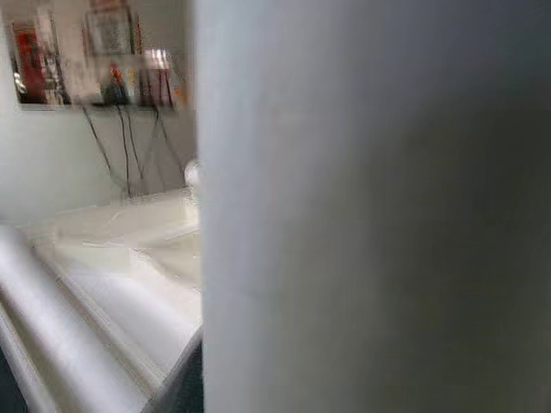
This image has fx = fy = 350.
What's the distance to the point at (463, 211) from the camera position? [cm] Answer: 6.0 centimeters.
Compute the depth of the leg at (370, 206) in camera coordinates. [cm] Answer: 6.2 centimeters.
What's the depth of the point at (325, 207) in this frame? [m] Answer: 0.064 meters.
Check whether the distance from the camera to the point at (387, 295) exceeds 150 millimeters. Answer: Nope.
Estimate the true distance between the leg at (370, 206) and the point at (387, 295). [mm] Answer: 16 millimeters.
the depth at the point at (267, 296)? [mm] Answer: 73 millimeters.
